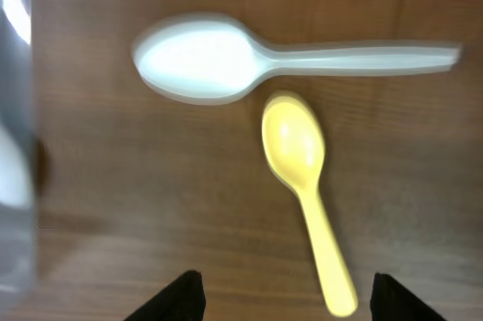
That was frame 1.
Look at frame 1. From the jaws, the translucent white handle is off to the right as seen in the photo.
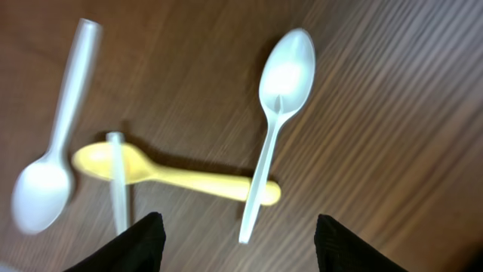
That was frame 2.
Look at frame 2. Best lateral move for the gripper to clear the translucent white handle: right.
